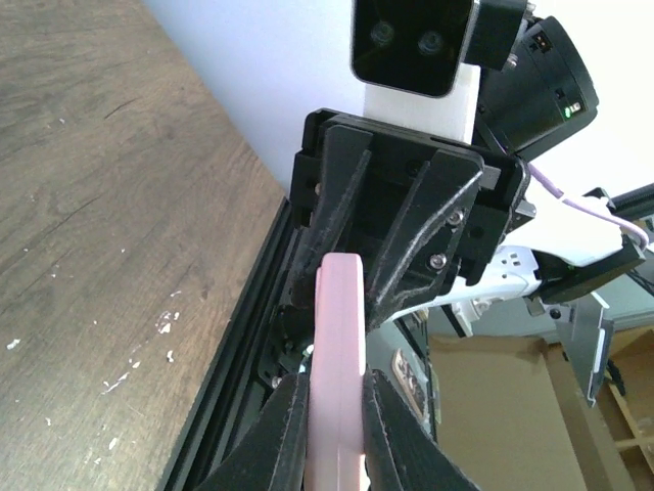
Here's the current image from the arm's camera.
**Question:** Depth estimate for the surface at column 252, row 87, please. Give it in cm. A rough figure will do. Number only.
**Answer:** 67

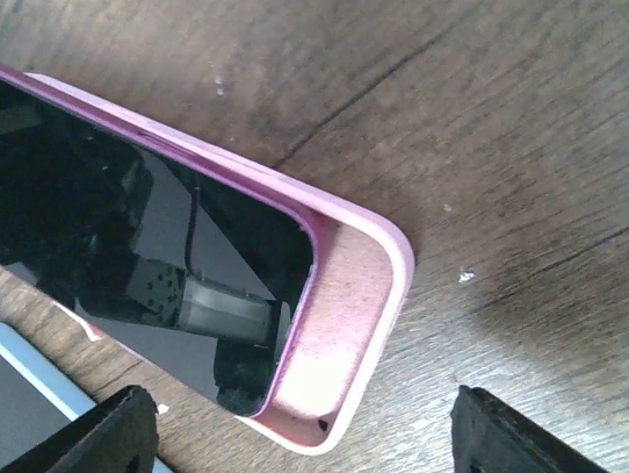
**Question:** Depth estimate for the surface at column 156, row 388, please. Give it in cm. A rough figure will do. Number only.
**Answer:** 17

